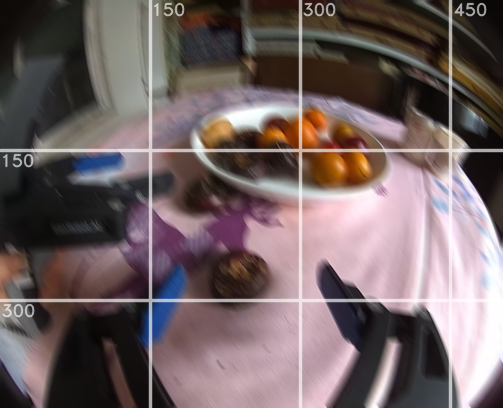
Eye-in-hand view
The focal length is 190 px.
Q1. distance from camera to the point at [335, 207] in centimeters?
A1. 18.2

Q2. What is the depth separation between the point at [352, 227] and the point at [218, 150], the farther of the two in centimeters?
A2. 3.9

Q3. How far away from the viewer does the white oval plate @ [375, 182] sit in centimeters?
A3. 15.4

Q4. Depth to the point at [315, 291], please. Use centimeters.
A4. 12.7

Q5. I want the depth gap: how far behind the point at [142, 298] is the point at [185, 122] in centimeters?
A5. 28.6

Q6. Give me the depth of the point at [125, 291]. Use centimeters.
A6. 12.5

